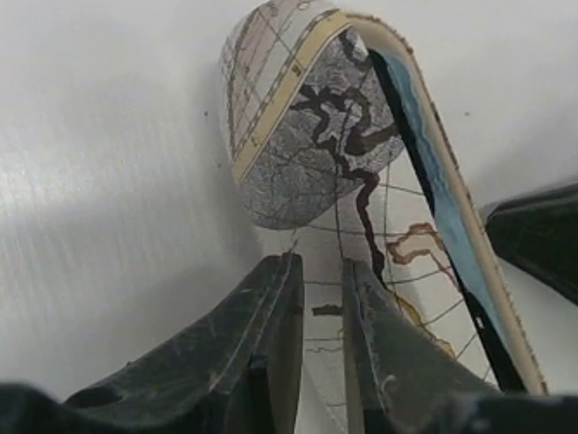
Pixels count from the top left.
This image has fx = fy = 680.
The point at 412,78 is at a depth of 14 cm.
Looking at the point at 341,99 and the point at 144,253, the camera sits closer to the point at 341,99.
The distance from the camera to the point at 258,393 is 9 cm.
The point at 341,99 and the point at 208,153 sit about 7 cm from each other.
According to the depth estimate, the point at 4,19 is 19 cm from the camera.
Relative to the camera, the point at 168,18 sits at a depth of 21 cm.
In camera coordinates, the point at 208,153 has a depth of 21 cm.
